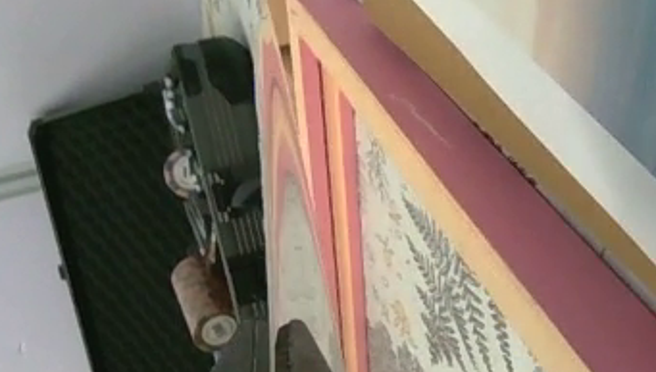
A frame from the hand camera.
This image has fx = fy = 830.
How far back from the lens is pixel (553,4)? About 17.8 cm
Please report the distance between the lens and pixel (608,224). About 17.6 cm
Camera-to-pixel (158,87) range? About 77.3 cm
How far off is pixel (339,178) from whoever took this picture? About 38.0 cm
